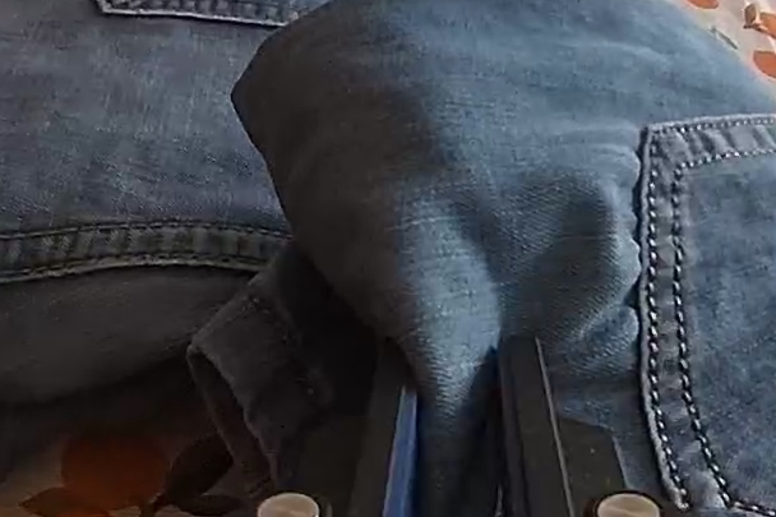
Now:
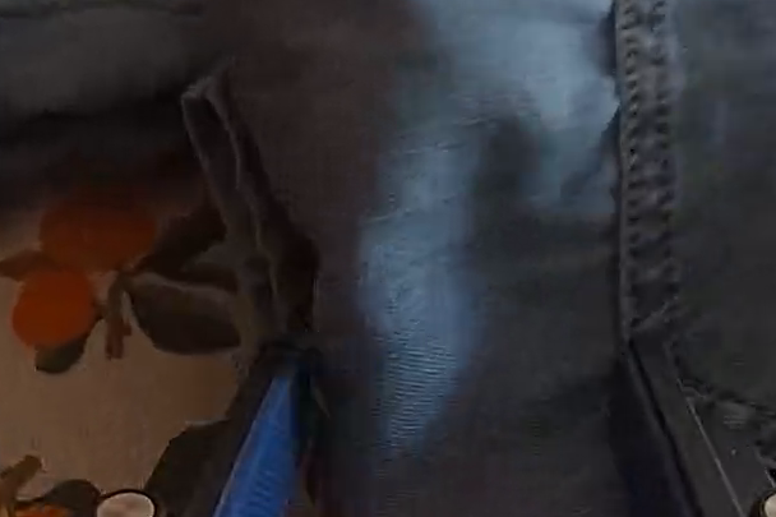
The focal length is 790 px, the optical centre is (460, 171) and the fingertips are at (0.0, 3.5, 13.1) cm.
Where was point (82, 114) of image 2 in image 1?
[84, 391]
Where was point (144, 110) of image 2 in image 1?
[142, 378]
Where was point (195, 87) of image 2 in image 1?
[197, 336]
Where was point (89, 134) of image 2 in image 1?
[93, 400]
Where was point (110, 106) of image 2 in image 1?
[110, 382]
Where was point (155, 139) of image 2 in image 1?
[152, 388]
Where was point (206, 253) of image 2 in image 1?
[215, 486]
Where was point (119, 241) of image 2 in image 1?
[136, 480]
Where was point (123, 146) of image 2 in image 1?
[125, 402]
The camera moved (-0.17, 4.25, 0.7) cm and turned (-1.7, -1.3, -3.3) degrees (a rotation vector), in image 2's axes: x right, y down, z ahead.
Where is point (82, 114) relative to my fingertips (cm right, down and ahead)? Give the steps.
Same point in image 1: (84, 391)
Lens distortion: too large to triangulate
Estimated depth ≈ 13.8 cm
Right of the camera ≈ -7.2 cm
Down from the camera ≈ -1.1 cm
From the fingertips = (right, down, depth) − fingertips = (-7.2, -1.1, 13.8) − (0.0, 3.5, 13.1) = (-7.2, -4.6, 0.7) cm
Would closing now pinch that exact spot? no
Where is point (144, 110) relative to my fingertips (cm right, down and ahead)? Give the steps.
Same point in image 1: (142, 378)
Lens distortion: too large to triangulate
Estimated depth ≈ 14.5 cm
Right of the camera ≈ -6.2 cm
Down from the camera ≈ -1.2 cm
From the fingertips = (right, down, depth) − fingertips = (-6.2, -1.2, 14.5) − (0.0, 3.5, 13.1) = (-6.2, -4.7, 1.4) cm
Would closing now pinch that exact spot? no
